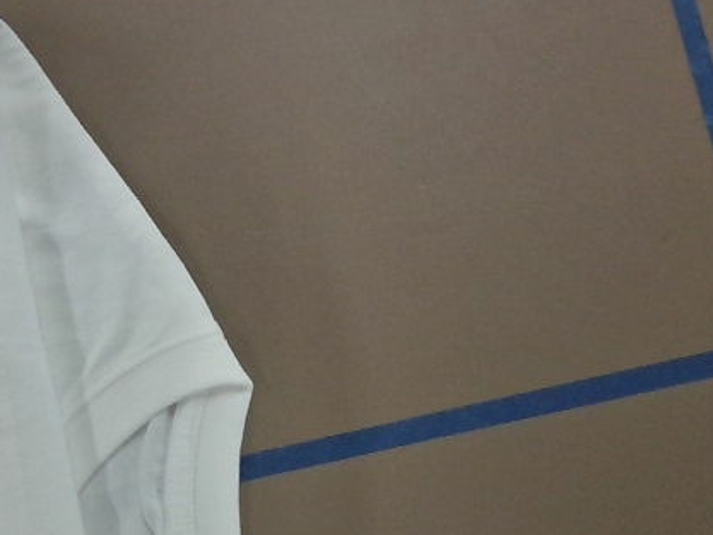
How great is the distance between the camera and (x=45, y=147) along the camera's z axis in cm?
30.5

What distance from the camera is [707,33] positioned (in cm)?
33.7

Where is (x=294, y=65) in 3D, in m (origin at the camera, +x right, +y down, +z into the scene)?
(-0.025, -0.081, 0.321)

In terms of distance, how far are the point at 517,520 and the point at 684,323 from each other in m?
0.10

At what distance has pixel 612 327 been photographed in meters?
0.31

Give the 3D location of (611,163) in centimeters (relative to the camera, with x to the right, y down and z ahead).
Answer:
(10.1, -4.1, 32.5)

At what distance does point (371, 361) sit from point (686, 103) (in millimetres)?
164

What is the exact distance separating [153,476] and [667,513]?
0.636 feet

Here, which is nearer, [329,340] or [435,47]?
[329,340]

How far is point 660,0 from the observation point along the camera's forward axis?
33.8 centimetres

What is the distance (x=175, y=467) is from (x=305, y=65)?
0.17 m

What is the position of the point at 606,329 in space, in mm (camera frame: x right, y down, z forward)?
(96, 24, 313)

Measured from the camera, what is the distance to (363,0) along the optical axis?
12.92 inches

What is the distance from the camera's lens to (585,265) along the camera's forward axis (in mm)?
317

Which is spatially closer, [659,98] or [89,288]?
[89,288]

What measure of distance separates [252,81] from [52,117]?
8.0 centimetres

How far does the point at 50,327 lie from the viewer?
0.29 meters

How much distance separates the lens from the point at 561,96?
0.33 m

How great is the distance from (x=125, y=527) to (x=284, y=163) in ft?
0.50

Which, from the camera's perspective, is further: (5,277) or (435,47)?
(435,47)

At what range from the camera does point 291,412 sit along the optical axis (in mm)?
298
